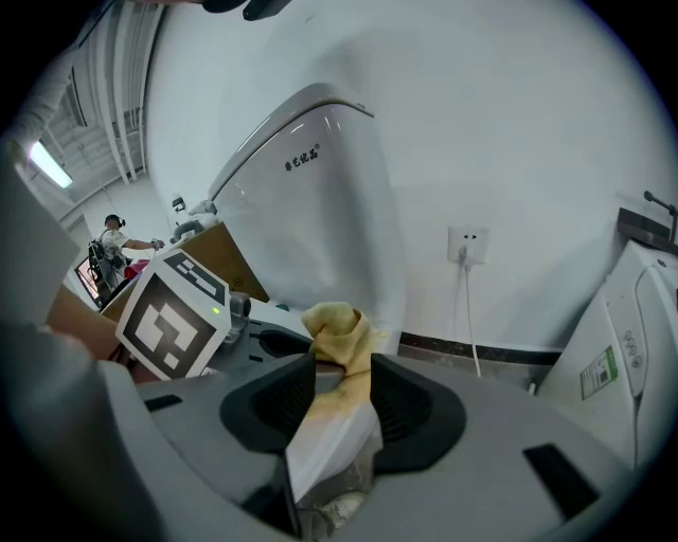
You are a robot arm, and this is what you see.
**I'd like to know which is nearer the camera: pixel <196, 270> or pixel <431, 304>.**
pixel <196, 270>

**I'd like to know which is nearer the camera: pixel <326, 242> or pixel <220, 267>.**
pixel <326, 242>

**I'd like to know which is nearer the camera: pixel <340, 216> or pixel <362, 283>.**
pixel <340, 216>

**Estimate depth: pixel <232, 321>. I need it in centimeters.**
roughly 12.2 centimetres

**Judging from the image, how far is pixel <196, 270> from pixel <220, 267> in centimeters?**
roughly 40.9 centimetres

